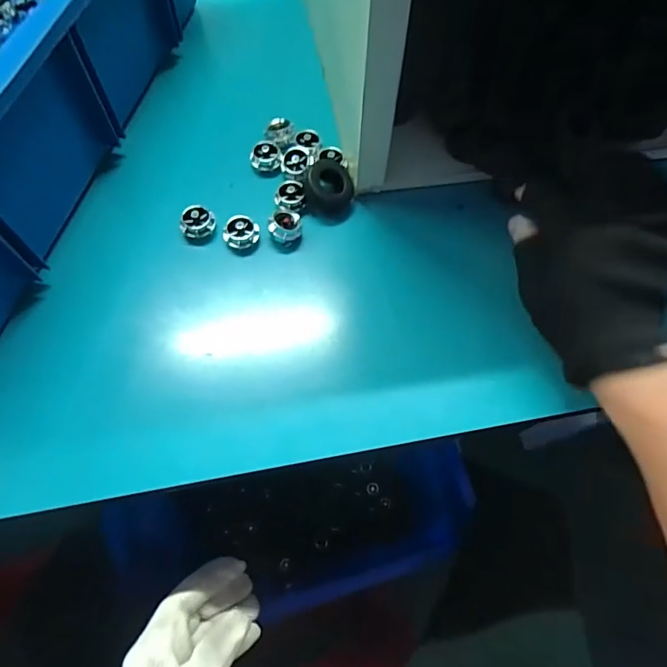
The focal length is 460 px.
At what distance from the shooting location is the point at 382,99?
292 mm

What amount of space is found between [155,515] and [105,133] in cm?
61.6

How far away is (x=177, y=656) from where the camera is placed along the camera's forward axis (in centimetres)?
31.2

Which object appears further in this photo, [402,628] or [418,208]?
[402,628]

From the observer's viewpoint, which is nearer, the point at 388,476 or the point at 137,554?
the point at 137,554

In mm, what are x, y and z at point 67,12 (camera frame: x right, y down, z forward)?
(-165, -199, 284)

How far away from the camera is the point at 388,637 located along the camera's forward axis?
2.267 feet

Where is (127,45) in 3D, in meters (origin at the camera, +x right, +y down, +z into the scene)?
(-0.169, -0.236, 0.376)

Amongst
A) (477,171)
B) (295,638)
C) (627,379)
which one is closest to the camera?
(627,379)

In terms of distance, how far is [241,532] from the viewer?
0.89 meters

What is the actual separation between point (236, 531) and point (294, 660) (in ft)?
0.93

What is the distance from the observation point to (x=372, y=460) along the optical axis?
912 mm

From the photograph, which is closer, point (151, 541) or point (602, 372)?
point (602, 372)

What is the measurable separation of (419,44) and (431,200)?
0.385 feet

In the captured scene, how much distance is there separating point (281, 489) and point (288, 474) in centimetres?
3.1

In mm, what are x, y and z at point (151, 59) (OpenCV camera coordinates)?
(-163, -245, 411)

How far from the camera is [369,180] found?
0.35m

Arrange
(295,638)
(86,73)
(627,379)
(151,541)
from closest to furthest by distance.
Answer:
(627,379), (86,73), (295,638), (151,541)

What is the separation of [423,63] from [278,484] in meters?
0.76

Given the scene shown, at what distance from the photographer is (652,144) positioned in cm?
39.0

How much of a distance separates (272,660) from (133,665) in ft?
1.41

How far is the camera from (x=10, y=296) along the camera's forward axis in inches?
12.61

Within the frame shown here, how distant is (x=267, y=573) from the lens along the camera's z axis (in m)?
0.87
